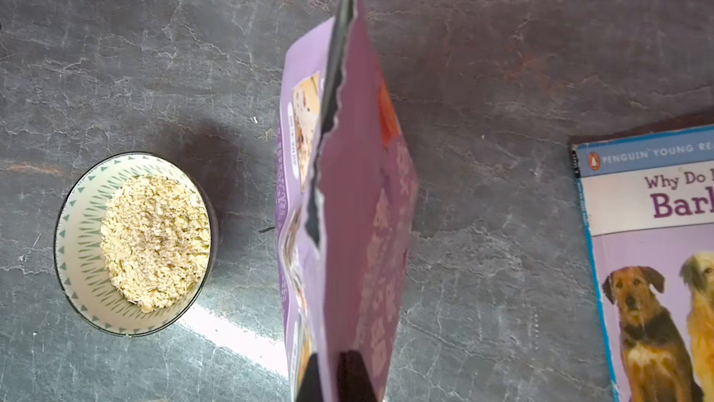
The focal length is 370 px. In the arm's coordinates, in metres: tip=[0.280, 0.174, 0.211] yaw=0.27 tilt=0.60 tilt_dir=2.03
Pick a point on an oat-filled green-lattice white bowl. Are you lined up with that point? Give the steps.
Oat-filled green-lattice white bowl: pixel (77, 241)
Going straight down, the gripper lands at: (366, 265)
Offset right in the picture: about -0.206 m
Offset up in the picture: about 0.019 m
Picture right, in the arm's axes = (cos(yaw), sin(yaw)) = (cos(0.27), sin(0.27)) = (0.964, 0.267)
Picture up, in the arm's axes = (-sin(yaw), cos(yaw)) = (-0.267, 0.964)
Move = offset right * picture right + offset up * picture up = -0.206 * (0.964, 0.267) + 0.019 * (-0.267, 0.964) = (-0.204, -0.037) m
Goal = tip + move = (0.280, 0.174) + (-0.204, -0.037) = (0.076, 0.137) m
Length of the move = sqrt((-0.204)^2 + (-0.037)^2) = 0.207 m
Lined up (within 0.02 m)? 0.207 >= 0.02, so no
